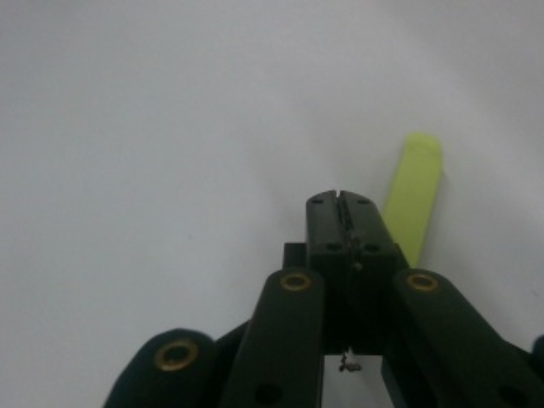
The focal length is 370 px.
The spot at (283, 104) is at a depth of 0.146 metres.
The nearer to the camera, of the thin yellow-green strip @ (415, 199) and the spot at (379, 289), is the spot at (379, 289).
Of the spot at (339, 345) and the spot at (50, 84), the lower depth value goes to the spot at (339, 345).
